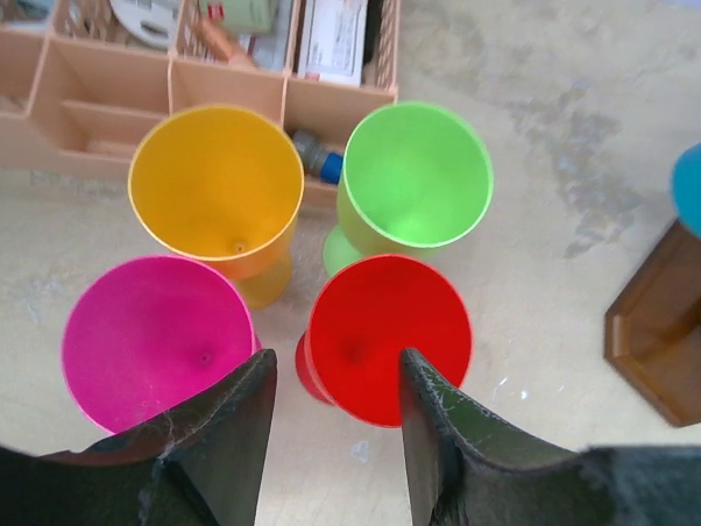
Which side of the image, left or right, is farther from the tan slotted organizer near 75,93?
right

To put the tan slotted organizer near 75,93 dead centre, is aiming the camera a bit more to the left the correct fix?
yes

